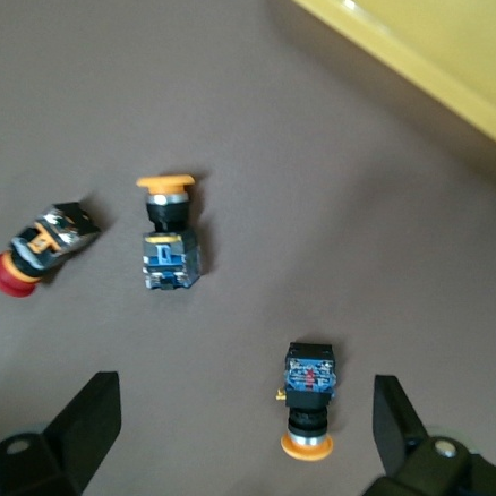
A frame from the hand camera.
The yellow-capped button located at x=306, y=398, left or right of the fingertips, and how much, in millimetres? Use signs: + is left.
-31

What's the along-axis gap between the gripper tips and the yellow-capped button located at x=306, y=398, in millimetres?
138

